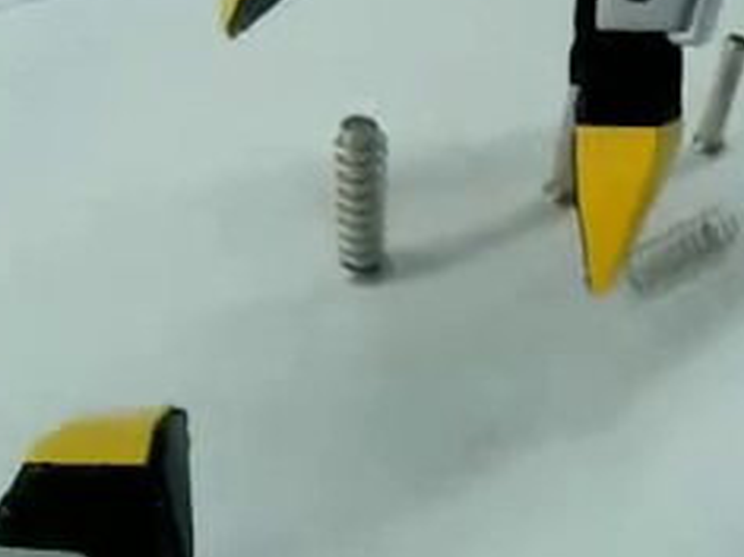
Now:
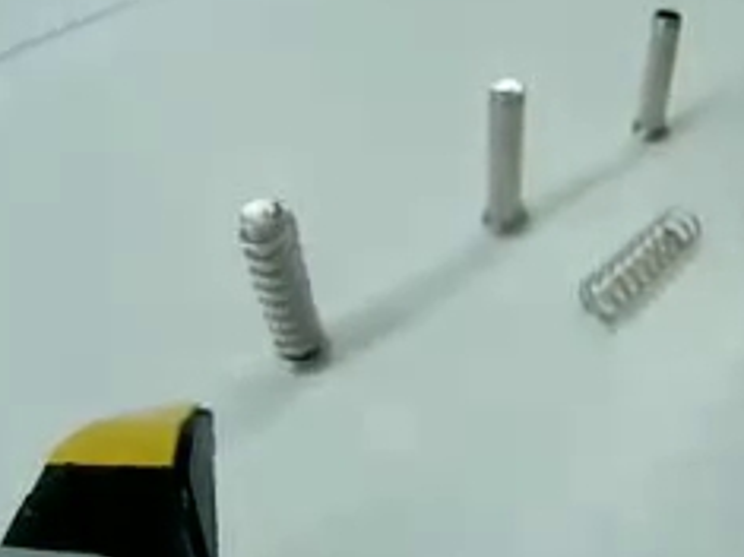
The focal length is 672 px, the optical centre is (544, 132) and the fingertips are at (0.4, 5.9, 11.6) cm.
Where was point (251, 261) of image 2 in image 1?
[340, 165]
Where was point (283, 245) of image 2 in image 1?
[373, 158]
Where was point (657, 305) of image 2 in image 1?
[688, 291]
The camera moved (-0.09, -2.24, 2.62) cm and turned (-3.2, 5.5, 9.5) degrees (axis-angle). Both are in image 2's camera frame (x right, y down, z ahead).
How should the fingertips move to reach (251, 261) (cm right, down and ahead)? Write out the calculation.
In image 1: (340, 165)
Lens distortion: too large to triangulate
Depth ~ 16.0 cm
Right of the camera ~ -7.6 cm
Down from the camera ~ 3.3 cm
Offset = (right, down, depth) - fingertips = (-7.6, 3.3, 16.0) - (0.4, 5.9, 11.6) = (-8.0, -2.6, 4.4) cm
Between the fingers? no
